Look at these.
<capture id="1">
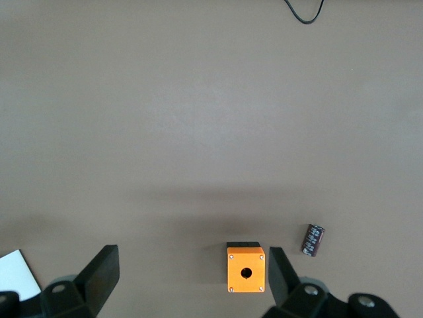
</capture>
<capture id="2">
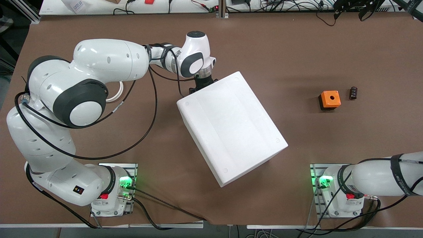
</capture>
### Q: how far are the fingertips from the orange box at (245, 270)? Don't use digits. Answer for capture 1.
thirty-nine centimetres

